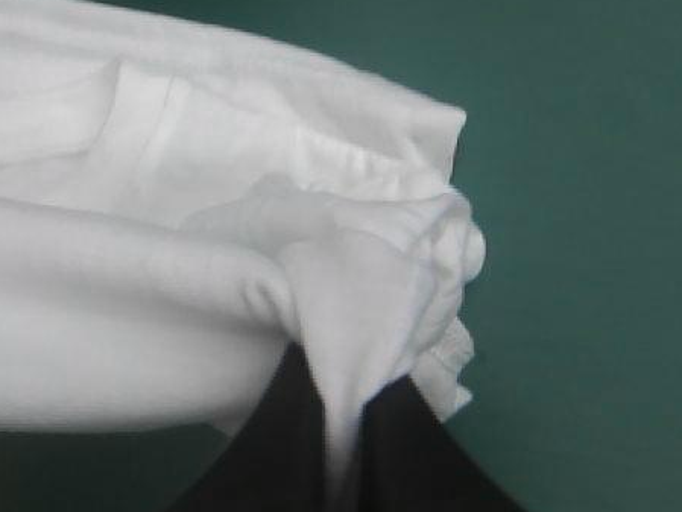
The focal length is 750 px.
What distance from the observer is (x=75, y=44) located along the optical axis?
26.9cm

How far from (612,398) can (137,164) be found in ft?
0.582

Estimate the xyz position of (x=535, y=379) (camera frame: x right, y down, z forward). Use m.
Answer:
(0.066, 0.042, 0.261)

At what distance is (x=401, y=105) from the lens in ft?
0.854

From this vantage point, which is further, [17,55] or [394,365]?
[17,55]

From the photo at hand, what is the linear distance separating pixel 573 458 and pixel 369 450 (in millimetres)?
187

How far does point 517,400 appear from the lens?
0.260 meters

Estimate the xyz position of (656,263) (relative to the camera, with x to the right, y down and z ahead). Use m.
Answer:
(0.110, 0.002, 0.265)

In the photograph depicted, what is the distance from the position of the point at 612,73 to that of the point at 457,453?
22.7 centimetres

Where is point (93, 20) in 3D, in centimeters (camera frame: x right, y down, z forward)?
(-9.2, -8.8, 27.4)

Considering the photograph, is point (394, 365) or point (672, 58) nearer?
point (394, 365)

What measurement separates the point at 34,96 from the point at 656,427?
0.781 ft

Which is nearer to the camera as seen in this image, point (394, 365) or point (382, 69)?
point (394, 365)

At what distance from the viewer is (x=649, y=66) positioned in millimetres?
277

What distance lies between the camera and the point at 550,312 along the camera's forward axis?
0.868 ft

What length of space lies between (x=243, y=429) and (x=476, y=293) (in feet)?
0.606

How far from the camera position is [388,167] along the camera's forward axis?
0.259 meters

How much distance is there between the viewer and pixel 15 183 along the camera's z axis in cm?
24.6

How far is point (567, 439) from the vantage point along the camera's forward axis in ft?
0.844

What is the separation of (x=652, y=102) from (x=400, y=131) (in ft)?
0.313

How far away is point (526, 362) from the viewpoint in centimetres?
26.2
